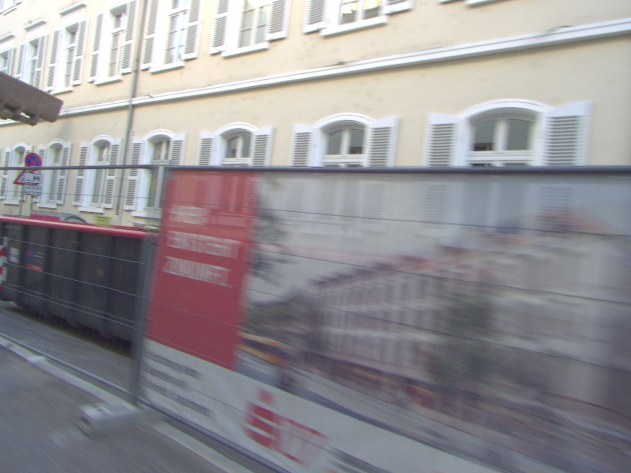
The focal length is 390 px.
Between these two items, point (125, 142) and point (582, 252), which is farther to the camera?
point (125, 142)

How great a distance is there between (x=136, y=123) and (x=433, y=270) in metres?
11.5

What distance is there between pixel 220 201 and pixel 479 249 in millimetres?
1745

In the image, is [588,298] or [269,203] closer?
[588,298]

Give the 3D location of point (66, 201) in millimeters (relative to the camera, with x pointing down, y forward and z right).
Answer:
(-1093, 13040, -8143)

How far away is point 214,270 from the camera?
8.90 ft

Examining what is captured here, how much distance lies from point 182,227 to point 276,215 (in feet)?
2.86

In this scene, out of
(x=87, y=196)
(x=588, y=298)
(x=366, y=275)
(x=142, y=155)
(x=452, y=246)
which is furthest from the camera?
(x=87, y=196)

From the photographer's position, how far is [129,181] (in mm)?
11117

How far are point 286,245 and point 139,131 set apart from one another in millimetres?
10394

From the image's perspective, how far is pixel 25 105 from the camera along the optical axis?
40.1 ft

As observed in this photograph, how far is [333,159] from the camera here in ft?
25.7

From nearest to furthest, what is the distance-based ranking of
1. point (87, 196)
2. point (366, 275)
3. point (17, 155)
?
point (366, 275)
point (87, 196)
point (17, 155)

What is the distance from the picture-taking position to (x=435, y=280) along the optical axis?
1.88m

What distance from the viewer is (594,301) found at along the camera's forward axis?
1537 mm

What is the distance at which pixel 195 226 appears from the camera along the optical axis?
2.88 m

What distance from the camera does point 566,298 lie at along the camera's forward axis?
1592 millimetres

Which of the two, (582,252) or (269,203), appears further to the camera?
(269,203)

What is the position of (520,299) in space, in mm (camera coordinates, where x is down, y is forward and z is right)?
(266, 1680, 902)

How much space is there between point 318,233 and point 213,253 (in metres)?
0.87

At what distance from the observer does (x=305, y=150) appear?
26.0 ft

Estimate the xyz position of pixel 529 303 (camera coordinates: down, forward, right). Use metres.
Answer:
(0.28, 1.66, 0.93)

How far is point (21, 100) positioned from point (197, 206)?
1277cm
